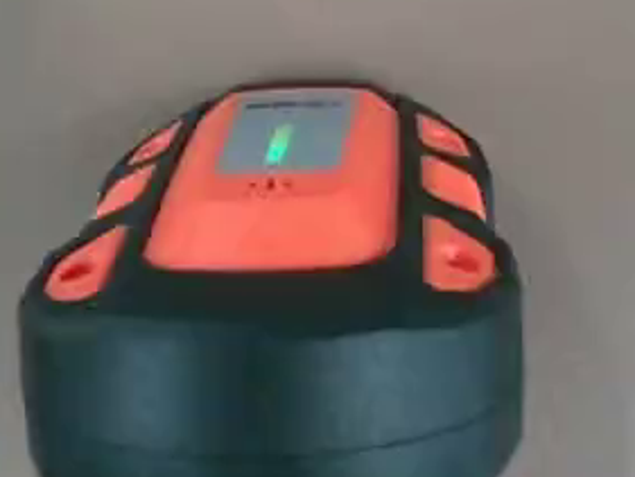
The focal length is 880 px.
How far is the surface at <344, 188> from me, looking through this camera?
0.116 m
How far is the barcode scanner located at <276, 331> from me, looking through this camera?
0.091 m
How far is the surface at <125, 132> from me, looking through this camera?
0.185 m
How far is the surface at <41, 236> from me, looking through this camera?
0.186 m
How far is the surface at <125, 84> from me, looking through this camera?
0.185 m
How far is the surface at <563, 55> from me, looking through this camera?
0.178 m
